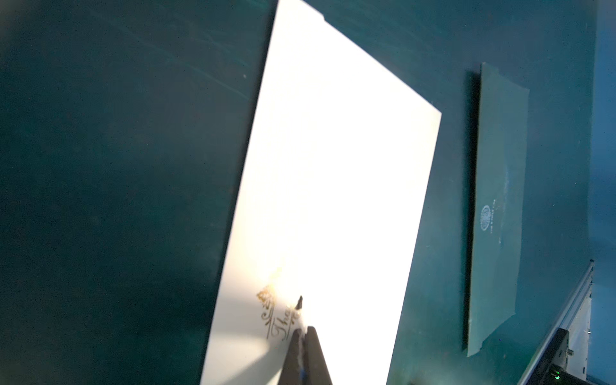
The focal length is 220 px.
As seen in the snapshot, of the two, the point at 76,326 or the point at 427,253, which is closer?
the point at 76,326

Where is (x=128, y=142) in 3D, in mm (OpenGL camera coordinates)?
(-53, 18, -65)

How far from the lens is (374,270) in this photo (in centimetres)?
12.1

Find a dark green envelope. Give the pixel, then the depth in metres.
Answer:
[497, 207], 0.190 metres

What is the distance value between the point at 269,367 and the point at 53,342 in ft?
0.234

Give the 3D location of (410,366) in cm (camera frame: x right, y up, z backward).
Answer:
(7.3, -10.3, -14.7)

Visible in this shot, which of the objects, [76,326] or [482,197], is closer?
[76,326]

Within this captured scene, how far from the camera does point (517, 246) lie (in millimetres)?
222

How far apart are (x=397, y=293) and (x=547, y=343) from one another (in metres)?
0.367

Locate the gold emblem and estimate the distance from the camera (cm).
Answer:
[271, 310], 9.2 cm

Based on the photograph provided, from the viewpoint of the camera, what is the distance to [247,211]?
8.4 cm

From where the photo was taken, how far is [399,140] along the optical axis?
0.123 metres

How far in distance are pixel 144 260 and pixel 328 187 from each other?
0.245 feet

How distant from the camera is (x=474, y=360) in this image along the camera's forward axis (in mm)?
197

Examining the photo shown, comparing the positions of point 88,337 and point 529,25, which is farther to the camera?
point 529,25

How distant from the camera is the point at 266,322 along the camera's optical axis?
0.298 ft

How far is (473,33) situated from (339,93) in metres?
0.129

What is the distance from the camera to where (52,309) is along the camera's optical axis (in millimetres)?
60

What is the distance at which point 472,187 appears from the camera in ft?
0.553
